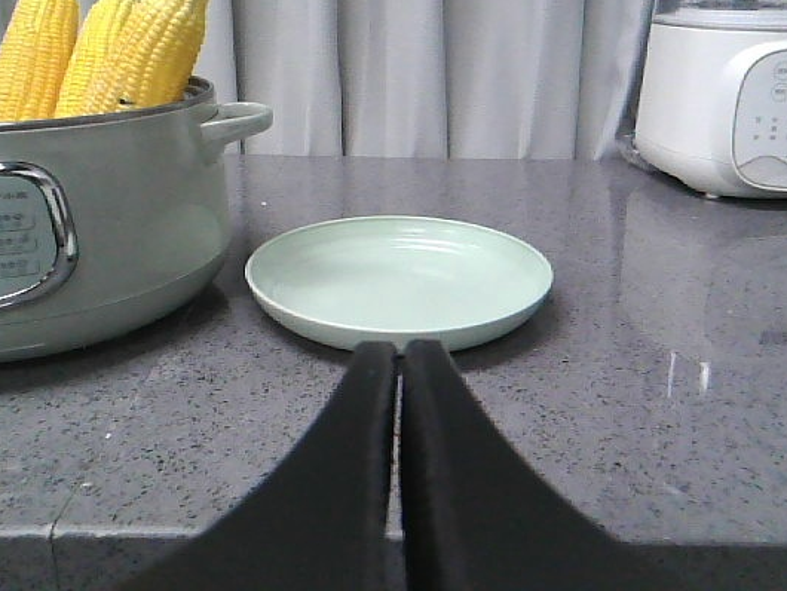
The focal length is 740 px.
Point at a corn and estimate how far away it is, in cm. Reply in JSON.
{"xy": [31, 40], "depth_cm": 49.8}
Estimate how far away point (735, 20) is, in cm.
67.5
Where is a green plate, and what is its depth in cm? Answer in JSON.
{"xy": [400, 276], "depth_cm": 50.4}
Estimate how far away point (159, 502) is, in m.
0.298
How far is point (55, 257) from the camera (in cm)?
35.9
